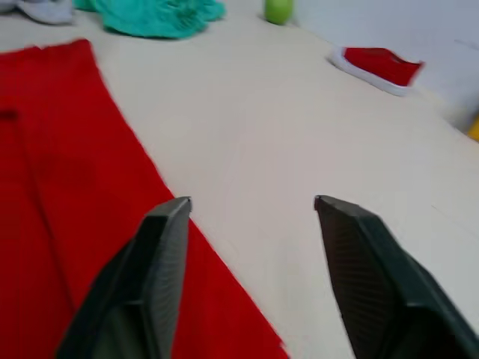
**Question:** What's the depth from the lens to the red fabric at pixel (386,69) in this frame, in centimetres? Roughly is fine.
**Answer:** 53 cm.

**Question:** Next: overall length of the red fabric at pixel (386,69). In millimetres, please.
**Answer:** 135 mm.

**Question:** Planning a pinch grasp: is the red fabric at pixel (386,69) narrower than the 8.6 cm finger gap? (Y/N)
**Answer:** Y.

